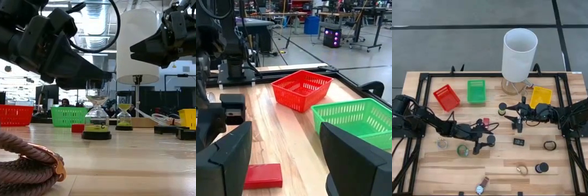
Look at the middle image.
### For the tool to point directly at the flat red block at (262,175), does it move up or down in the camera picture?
Down.

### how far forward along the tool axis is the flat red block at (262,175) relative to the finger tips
About 118 mm.

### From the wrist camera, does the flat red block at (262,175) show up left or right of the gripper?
Left.

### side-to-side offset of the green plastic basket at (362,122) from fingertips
Right 203 mm.

